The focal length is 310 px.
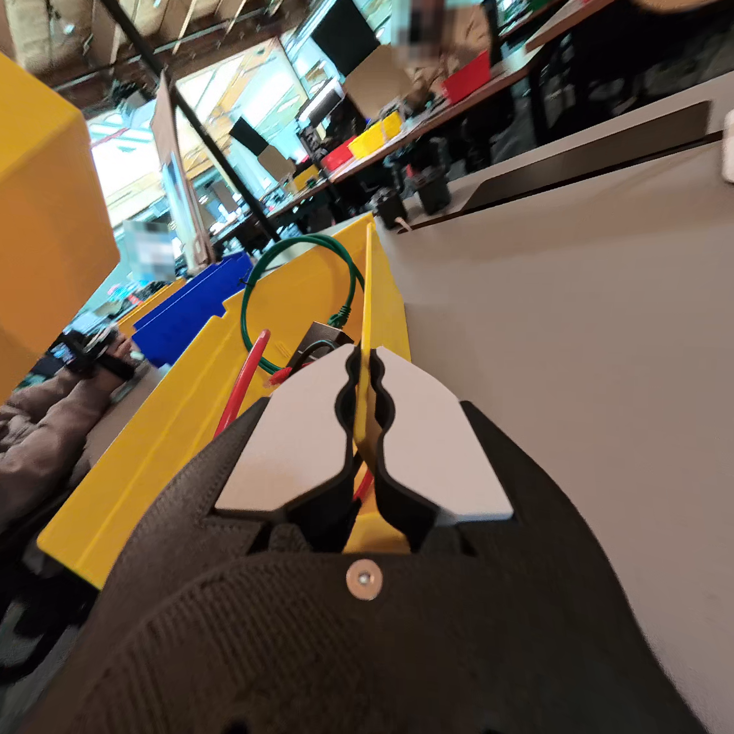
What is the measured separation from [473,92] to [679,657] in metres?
1.95

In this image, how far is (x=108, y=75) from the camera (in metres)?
4.44

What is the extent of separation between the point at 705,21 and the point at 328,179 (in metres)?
1.86

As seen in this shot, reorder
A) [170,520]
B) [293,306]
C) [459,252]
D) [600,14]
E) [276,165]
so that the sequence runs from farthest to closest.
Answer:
[276,165]
[600,14]
[459,252]
[293,306]
[170,520]

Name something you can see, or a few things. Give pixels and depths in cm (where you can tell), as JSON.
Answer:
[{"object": "grey table", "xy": [556, 357], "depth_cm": 20.7}, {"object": "red ethernet cord", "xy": [246, 377]}, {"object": "looped green ethernet cord", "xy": [254, 278]}, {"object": "dark switch", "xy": [317, 333], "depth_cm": 23.8}]

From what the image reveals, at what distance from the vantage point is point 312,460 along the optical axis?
0.249 ft

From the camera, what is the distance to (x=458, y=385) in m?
0.23

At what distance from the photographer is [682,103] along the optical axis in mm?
356

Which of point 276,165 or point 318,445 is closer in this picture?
point 318,445

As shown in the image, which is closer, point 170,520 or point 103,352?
point 170,520

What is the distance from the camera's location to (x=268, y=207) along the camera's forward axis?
14.104ft

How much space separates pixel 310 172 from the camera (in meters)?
2.66

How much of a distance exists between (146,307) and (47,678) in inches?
60.34

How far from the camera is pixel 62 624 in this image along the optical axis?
2.125ft

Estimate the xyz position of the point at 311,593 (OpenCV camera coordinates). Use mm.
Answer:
(-9, 36, 49)

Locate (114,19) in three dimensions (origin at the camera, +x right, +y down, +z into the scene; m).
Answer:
(-0.824, -1.136, 1.006)

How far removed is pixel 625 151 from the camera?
13.67 inches

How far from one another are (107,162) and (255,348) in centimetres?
677.8
